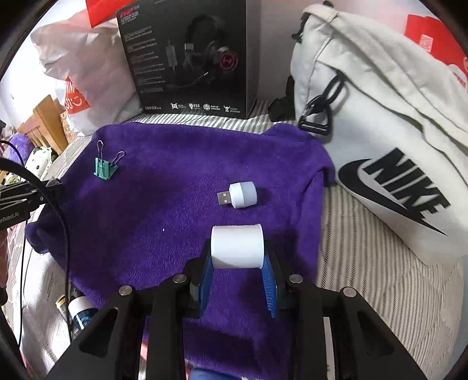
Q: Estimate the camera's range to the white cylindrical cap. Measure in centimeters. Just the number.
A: 10.1
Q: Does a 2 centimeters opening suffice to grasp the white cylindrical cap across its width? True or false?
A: false
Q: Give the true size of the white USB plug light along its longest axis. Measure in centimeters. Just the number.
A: 3.6
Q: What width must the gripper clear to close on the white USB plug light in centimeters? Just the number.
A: 2.3
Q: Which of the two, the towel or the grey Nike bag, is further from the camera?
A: towel
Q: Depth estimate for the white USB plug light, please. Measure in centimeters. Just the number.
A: 15.9
